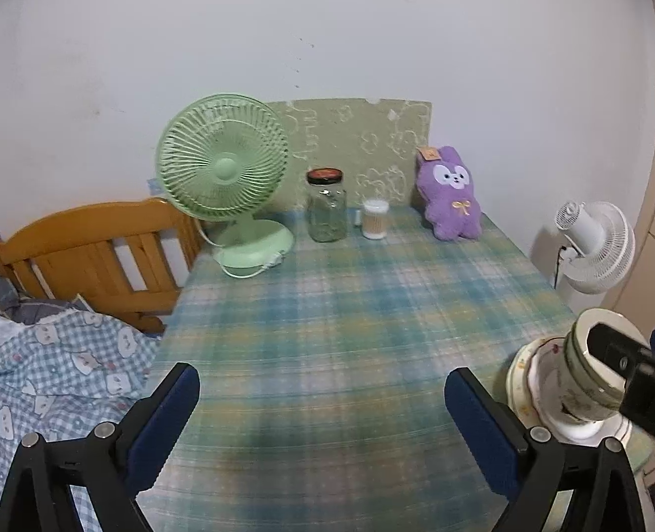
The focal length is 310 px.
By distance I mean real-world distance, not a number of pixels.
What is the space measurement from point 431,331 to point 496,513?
27.4 cm

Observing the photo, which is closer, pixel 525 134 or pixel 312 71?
pixel 312 71

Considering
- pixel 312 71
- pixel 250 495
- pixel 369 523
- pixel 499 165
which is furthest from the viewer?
pixel 499 165

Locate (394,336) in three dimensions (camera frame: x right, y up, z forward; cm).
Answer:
(9.6, -9.9, 41.8)

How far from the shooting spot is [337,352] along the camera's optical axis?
0.399 meters

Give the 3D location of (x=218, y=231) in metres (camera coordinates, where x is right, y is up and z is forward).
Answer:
(-0.259, 0.084, 0.698)

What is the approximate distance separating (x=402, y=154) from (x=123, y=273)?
2.752ft

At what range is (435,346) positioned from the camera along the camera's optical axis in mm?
397

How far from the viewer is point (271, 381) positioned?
362 mm

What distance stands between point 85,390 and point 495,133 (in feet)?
3.930

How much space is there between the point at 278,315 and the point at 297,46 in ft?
1.765

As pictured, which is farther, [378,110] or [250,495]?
[378,110]

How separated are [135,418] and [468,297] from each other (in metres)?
0.504

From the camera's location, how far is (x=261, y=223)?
2.217 ft

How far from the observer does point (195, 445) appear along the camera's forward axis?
282mm

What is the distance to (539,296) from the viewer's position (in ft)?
1.527

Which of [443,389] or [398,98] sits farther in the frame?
[398,98]

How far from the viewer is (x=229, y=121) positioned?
0.394 m

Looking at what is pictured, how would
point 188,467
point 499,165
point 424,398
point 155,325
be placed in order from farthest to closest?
1. point 155,325
2. point 499,165
3. point 424,398
4. point 188,467

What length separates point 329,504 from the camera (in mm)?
233

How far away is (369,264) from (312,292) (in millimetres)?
129

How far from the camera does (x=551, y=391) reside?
0.281 m

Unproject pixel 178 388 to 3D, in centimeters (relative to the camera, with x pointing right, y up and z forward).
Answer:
(-5.0, -4.1, 8.8)
